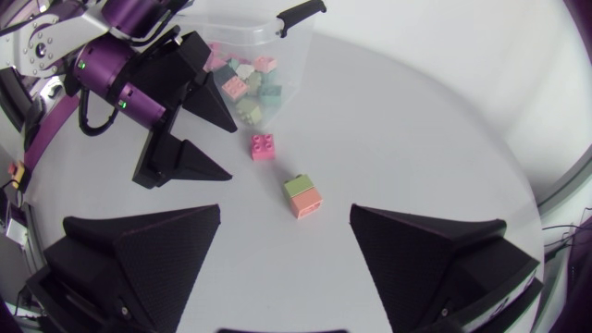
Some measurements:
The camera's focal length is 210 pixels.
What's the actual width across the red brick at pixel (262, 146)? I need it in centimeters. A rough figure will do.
Around 3 cm, I'd say.
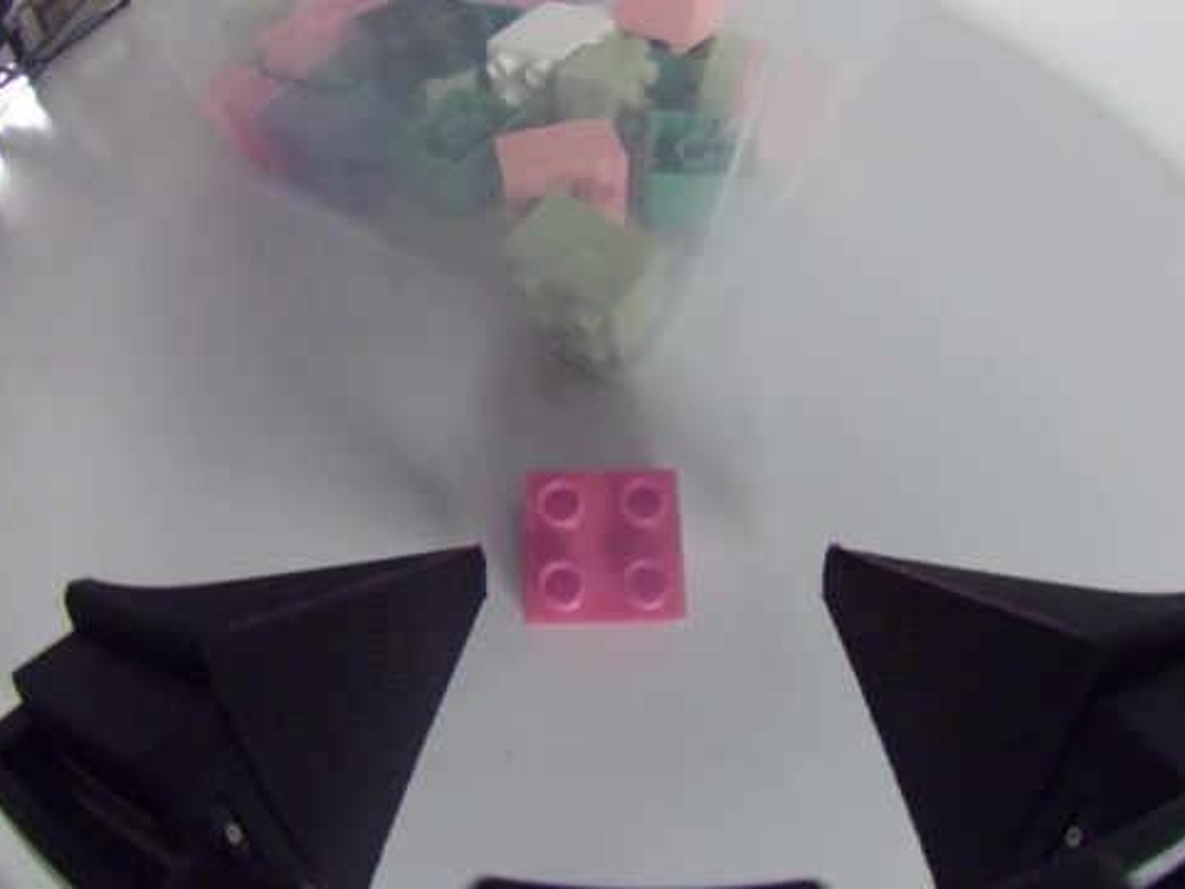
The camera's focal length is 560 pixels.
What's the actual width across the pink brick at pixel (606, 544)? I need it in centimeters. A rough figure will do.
Around 3 cm, I'd say.
